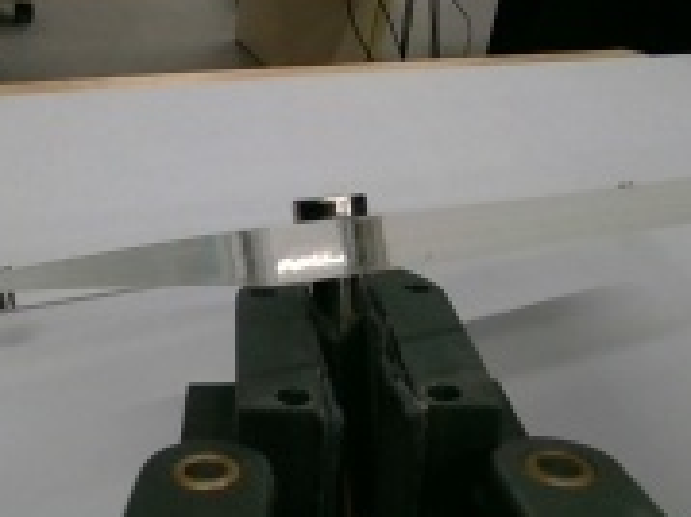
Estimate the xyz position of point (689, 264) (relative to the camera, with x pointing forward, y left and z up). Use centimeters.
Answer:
(41.3, -15.9, -0.3)

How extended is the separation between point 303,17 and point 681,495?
166.0 centimetres

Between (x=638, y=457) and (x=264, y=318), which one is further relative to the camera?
(x=638, y=457)

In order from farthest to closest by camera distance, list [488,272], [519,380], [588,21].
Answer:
1. [588,21]
2. [488,272]
3. [519,380]

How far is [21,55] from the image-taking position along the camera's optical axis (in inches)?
70.54

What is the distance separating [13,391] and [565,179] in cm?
31.8

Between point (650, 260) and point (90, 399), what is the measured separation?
272mm

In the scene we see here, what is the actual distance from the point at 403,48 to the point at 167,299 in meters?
1.552

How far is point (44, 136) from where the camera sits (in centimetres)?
39.9

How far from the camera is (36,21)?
6.484ft

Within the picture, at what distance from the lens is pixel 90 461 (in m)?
0.241

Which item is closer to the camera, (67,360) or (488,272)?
(67,360)

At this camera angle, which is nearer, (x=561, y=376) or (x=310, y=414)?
(x=310, y=414)

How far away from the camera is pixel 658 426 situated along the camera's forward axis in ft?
1.013

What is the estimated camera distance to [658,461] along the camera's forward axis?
0.962 feet

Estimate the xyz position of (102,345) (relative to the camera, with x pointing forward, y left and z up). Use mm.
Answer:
(284, 85, -30)

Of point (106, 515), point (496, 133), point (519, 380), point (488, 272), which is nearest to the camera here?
point (106, 515)

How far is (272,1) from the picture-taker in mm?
1938

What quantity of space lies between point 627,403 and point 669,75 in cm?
41.6

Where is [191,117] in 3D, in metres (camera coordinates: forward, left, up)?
(0.445, 0.084, 0.075)

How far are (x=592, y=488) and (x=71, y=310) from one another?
256 millimetres

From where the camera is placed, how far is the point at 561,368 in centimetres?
32.6

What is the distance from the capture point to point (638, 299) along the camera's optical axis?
380 millimetres
